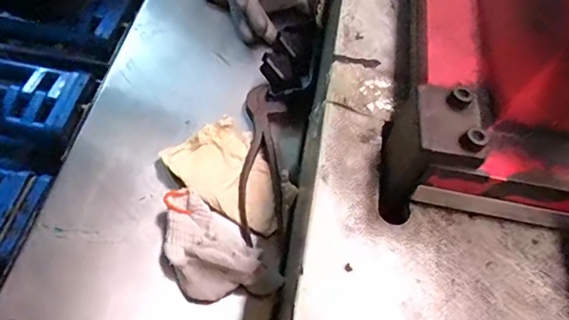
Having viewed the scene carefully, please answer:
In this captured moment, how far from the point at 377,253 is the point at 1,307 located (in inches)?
12.57

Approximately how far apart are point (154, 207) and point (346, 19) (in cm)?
24.6

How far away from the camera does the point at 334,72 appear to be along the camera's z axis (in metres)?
0.341

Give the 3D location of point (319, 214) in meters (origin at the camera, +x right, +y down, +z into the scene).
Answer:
(0.021, 0.033, 0.277)

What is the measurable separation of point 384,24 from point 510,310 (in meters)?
0.233

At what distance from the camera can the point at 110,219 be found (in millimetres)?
424

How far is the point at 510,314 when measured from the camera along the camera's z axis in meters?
0.257

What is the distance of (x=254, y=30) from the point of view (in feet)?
1.781

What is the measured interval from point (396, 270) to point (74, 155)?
33.8cm

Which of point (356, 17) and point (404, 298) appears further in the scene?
point (356, 17)

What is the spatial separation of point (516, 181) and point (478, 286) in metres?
0.065

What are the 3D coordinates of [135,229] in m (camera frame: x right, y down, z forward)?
(-0.138, 0.065, 0.424)

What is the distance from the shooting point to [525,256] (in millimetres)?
277

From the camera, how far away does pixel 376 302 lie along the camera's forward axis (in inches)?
9.93

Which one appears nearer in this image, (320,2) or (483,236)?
(483,236)

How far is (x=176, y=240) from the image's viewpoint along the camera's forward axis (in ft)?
1.309

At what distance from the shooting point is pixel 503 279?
26.7 cm

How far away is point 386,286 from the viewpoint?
0.846ft

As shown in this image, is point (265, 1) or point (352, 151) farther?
point (265, 1)

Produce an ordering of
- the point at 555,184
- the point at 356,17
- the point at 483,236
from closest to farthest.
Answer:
1. the point at 555,184
2. the point at 483,236
3. the point at 356,17

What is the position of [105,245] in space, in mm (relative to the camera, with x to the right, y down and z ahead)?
(-164, 78, 416)

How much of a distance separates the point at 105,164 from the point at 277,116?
0.188 meters

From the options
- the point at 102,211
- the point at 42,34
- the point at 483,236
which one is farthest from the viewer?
the point at 42,34
